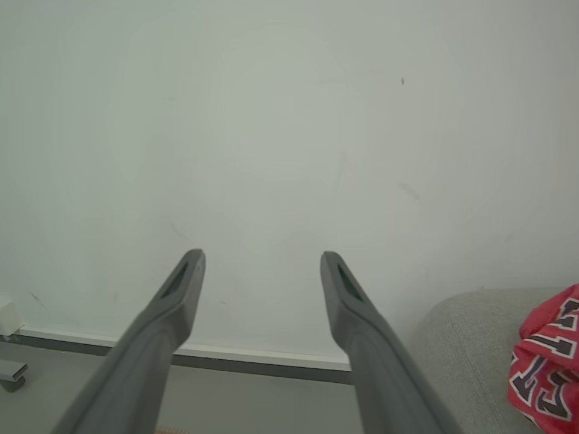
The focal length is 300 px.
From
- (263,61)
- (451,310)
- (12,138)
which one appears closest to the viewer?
(451,310)

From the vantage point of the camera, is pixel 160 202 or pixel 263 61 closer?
pixel 263 61

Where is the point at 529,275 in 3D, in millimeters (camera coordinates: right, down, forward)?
(404, 98, 502)

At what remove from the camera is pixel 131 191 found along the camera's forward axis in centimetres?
55.8

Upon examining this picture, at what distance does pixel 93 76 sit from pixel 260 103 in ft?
1.00

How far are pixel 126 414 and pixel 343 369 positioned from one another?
2.136 feet

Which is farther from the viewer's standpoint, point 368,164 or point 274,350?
point 274,350

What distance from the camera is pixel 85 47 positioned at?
47.9 cm

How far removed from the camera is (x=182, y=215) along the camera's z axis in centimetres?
56.0

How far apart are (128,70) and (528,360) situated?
0.63 metres

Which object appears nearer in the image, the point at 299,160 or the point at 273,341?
the point at 299,160

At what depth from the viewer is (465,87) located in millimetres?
428

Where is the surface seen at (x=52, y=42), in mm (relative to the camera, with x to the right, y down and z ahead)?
(-414, -308, 483)

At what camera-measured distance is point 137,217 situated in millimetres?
575

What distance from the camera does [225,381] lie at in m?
0.66

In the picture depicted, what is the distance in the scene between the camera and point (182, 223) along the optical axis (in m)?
0.57

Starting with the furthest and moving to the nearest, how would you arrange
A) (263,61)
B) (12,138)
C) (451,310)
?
(12,138)
(263,61)
(451,310)

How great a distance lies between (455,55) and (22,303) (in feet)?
3.67

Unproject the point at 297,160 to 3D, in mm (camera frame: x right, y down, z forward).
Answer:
(10, -93, 495)

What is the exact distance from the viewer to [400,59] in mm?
428

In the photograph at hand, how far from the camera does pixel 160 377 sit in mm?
67

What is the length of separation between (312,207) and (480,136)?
10.51 inches

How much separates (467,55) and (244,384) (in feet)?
2.42
